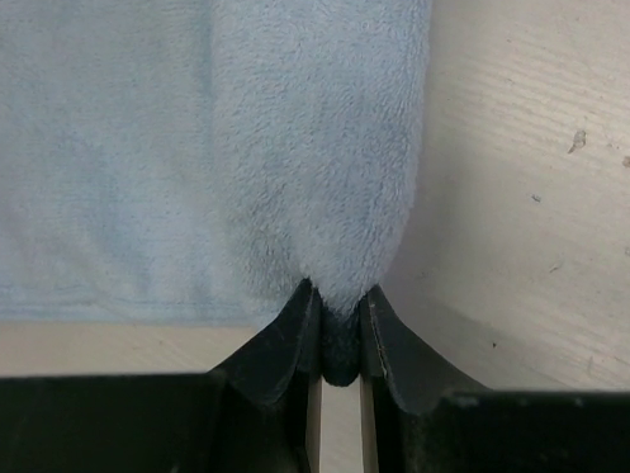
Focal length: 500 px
Taking depth into account, the spot at pixel column 628, row 108 and the spot at pixel column 303, row 386 are 12.4 cm apart.
The 3D distance between the spot at pixel column 126, row 52 and the spot at pixel column 238, row 339 comes to 11.3 cm.
Seen from the camera, the spot at pixel column 70, row 176 lies at a depth of 19.7 cm.
The spot at pixel column 126, row 52 sits 18.5 cm from the camera.
The nearer to the camera, of the spot at pixel column 534, row 75 and the spot at pixel column 238, row 339, is the spot at pixel column 534, row 75.
